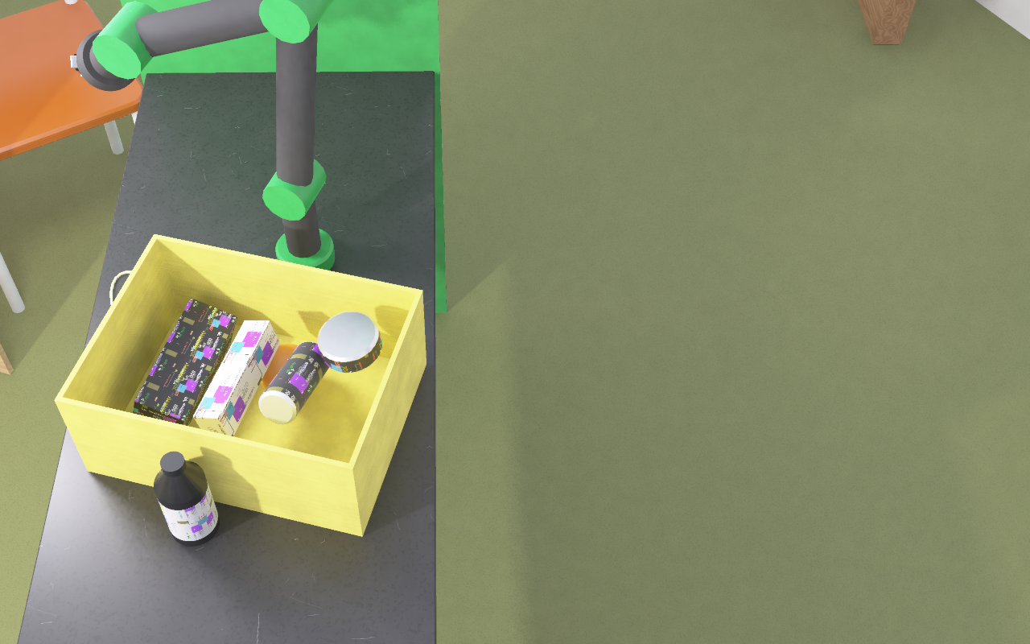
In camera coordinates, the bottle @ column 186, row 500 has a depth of 1.52 meters.
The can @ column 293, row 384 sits 1.59 meters from the camera.
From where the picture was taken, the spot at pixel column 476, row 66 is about 3.33 meters away.
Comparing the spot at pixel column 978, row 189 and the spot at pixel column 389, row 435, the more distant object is the spot at pixel column 978, row 189.
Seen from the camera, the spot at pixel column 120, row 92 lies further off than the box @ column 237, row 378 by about 0.92 meters.
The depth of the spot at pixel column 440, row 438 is 2.56 meters.
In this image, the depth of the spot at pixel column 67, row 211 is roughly 2.95 meters.
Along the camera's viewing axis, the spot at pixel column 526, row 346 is 2.72 meters out.
